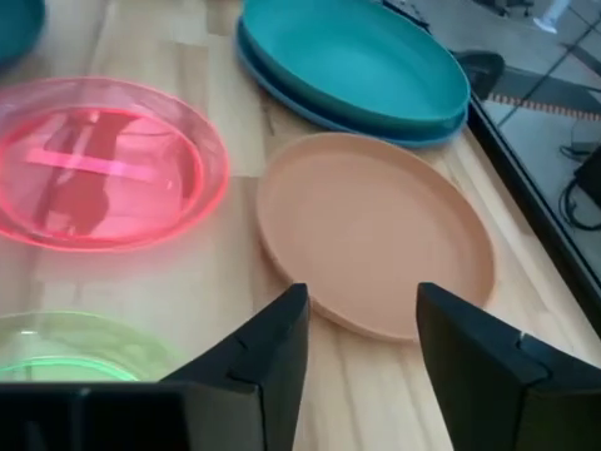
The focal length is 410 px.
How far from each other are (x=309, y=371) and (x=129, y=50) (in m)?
0.317

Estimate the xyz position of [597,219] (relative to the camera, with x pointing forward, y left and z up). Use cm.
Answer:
(188.9, -147.5, 2.9)

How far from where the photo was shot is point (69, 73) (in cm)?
32.9

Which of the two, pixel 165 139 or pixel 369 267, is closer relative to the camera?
pixel 369 267

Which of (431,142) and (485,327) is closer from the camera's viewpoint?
(485,327)

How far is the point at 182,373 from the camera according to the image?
6.1cm

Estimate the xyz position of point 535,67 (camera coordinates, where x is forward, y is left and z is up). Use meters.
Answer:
(3.060, -1.858, 1.254)

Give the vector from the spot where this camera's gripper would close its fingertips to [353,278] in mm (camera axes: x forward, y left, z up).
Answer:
(169, -18, -17)

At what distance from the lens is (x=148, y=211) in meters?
0.267

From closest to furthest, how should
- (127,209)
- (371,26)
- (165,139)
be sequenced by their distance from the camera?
(127,209), (165,139), (371,26)

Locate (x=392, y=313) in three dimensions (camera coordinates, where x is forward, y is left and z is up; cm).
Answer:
(26.6, -6.2, -5.9)

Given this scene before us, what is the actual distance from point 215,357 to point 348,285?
21.4 centimetres

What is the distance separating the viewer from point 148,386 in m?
0.035

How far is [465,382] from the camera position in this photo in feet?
0.248

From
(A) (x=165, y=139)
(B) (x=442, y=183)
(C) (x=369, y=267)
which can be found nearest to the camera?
(C) (x=369, y=267)

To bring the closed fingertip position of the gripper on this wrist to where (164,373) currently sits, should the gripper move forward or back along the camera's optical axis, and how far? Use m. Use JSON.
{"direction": "forward", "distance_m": 0.099}

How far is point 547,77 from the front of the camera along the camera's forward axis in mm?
3007

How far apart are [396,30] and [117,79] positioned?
0.325 m

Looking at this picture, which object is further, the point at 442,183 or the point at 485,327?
the point at 442,183

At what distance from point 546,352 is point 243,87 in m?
0.365

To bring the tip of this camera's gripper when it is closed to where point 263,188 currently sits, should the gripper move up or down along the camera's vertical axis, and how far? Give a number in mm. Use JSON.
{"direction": "up", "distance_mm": 46}

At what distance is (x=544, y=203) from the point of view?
1.224 ft

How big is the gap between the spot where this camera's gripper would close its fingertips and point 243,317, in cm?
14.4

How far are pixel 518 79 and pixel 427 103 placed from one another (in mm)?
2904

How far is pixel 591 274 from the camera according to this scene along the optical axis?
0.323 meters

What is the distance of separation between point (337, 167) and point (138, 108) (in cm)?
16.4

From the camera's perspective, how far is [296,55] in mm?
432
